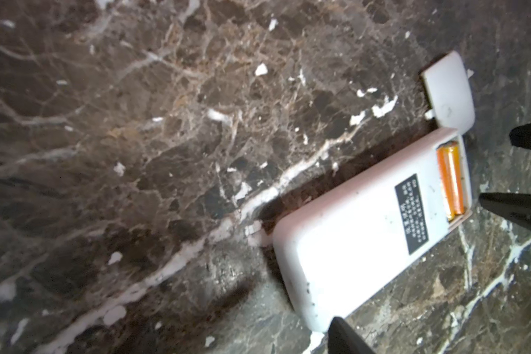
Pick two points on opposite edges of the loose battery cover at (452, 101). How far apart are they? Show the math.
True size ≈ 4.8 cm
Edge pixels: (439, 59), (462, 134)
Size in the image = √((462 − 439)² + (134 − 59)²) = 78 px
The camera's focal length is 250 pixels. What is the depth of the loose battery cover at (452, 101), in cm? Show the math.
Depth = focal length × true size / size in the image = 250 × 4.8 / 78 = 15.4 cm
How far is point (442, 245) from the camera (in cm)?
17.1
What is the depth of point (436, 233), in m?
0.137
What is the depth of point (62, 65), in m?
0.083
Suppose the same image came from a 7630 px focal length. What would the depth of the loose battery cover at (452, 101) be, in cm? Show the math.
Depth = focal length × true size / size in the image = 7630 × 4.8 / 78 = 469.5 cm
